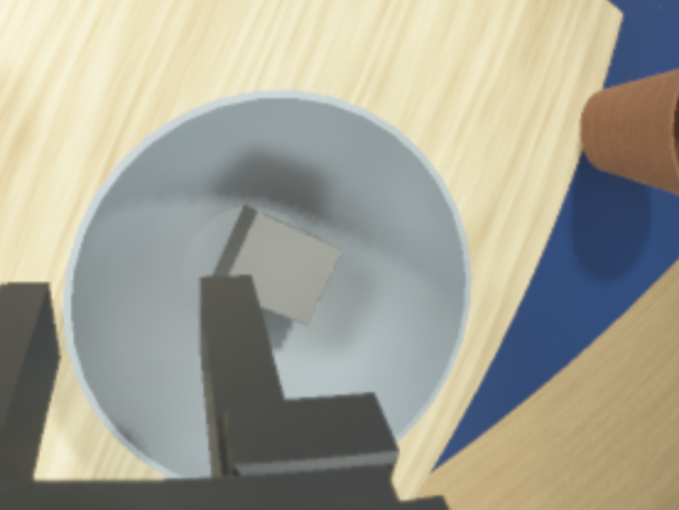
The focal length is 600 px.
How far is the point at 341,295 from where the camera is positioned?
30.7cm

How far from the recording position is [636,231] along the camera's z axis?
0.38m

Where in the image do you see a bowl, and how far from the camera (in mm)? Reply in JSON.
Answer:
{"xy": [187, 229], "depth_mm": 279}

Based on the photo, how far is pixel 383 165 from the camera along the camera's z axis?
10.38 inches

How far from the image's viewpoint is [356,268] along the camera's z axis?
0.993ft

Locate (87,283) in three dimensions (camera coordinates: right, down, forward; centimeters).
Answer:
(-10.0, 1.2, 22.6)

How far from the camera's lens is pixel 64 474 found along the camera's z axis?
0.935 feet

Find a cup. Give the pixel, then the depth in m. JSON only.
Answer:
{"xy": [645, 131], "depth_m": 0.290}

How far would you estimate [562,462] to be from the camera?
5.205ft

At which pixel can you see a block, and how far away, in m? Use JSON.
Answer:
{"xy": [280, 263], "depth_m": 0.262}

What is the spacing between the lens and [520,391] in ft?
1.22

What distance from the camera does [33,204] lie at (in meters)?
0.26
